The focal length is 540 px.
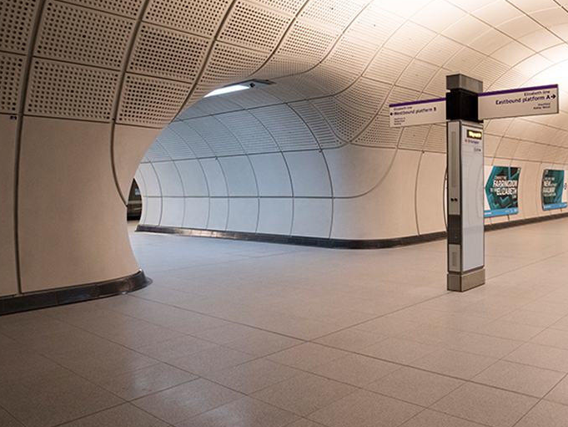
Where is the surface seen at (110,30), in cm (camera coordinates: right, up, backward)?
(-245, 259, -760)

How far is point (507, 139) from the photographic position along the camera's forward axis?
20187 millimetres

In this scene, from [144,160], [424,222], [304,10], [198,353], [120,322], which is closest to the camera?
[198,353]

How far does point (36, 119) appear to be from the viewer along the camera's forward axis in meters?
7.76

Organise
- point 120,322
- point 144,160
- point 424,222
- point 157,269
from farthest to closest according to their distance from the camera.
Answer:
1. point 144,160
2. point 424,222
3. point 157,269
4. point 120,322

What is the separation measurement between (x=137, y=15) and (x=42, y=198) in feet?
9.89

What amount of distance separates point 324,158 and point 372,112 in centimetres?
212

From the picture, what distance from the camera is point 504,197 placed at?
21406 millimetres

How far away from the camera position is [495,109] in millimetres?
8745

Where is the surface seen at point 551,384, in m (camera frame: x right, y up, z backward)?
(2.26, -1.44, -4.48)

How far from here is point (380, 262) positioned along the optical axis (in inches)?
471

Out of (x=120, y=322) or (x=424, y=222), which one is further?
(x=424, y=222)

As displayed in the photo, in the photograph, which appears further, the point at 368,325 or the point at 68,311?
the point at 68,311

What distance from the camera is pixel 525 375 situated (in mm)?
4725

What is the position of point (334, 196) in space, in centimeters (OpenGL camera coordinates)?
(144, 48, -1505)

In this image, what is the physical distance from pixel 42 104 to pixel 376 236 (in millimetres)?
9576

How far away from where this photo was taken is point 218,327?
6.68 metres

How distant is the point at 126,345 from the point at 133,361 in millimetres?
611

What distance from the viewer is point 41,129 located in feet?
25.8

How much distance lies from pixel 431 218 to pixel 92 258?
11216mm

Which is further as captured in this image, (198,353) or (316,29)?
(316,29)

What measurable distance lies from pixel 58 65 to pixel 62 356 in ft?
13.4

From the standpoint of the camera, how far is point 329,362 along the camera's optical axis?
5276mm
